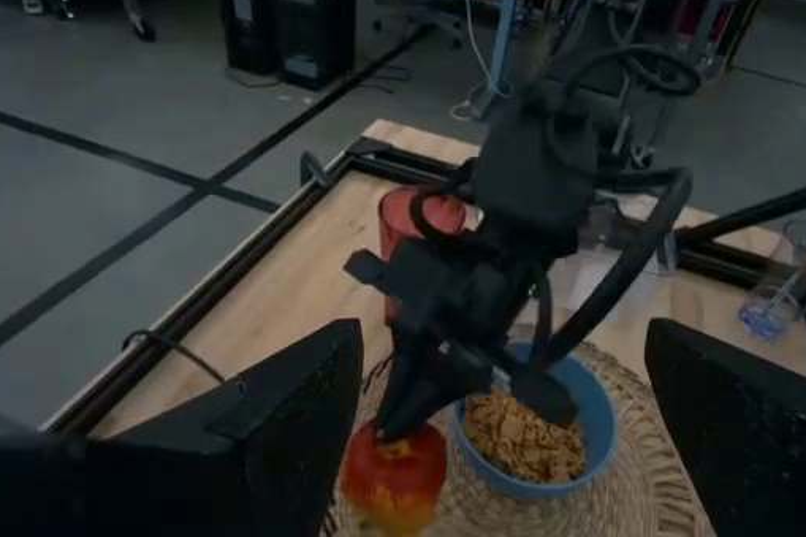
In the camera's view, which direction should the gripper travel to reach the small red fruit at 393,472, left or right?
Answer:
left
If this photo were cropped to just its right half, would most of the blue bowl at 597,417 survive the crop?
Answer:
yes
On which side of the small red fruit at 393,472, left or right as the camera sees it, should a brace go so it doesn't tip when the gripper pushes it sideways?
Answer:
left
